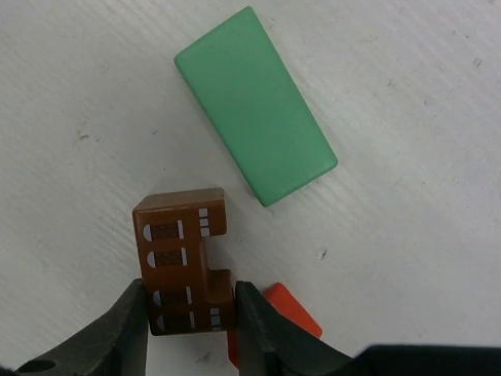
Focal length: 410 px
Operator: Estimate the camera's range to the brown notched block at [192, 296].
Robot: approx. 13.3 centimeters
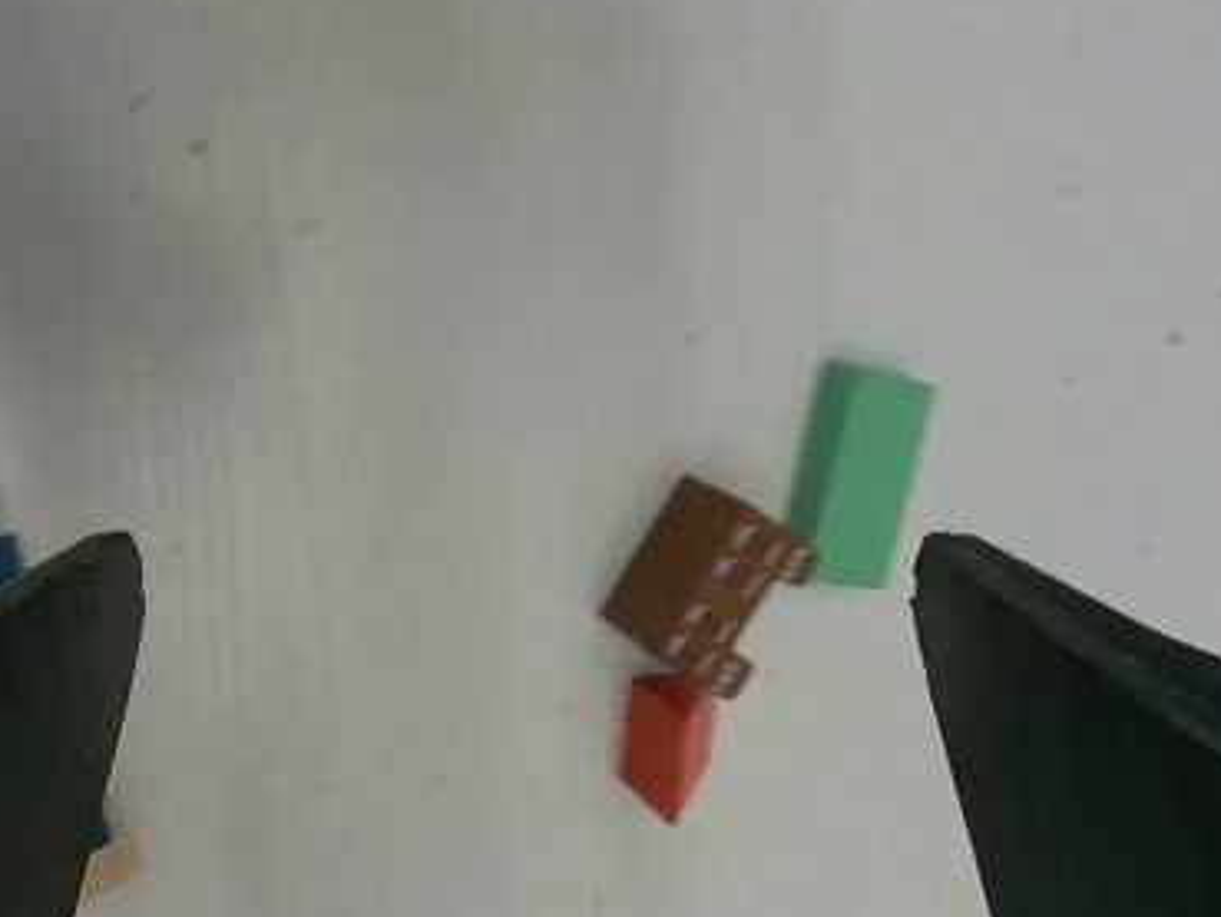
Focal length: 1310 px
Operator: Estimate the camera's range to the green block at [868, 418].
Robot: approx. 34.4 centimeters
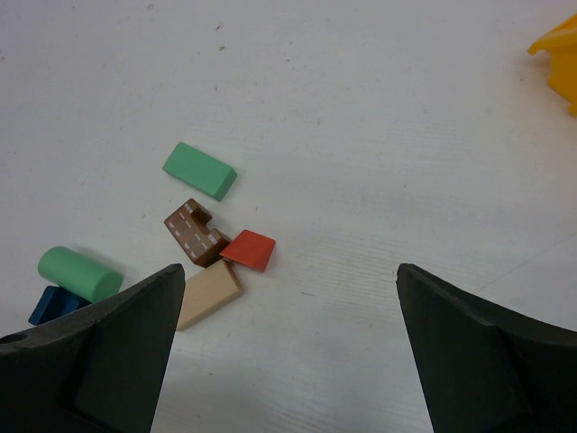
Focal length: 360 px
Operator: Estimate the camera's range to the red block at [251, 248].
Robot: approx. 26.6 centimeters
